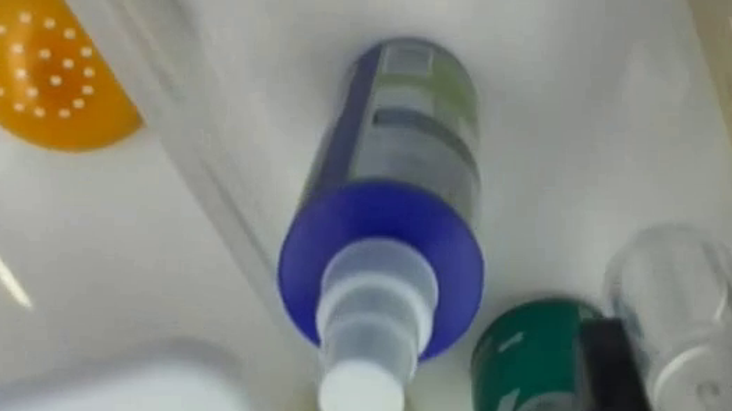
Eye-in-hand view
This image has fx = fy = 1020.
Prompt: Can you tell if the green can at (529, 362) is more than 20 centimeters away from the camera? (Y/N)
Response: Y

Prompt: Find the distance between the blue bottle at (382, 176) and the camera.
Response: 25.1 centimeters

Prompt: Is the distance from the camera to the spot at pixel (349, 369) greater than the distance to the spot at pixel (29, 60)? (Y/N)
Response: N

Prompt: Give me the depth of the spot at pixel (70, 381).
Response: 28.9 centimeters

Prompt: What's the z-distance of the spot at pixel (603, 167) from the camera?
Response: 38.0 centimeters

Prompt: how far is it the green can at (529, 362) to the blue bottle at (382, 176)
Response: 13.7 centimeters

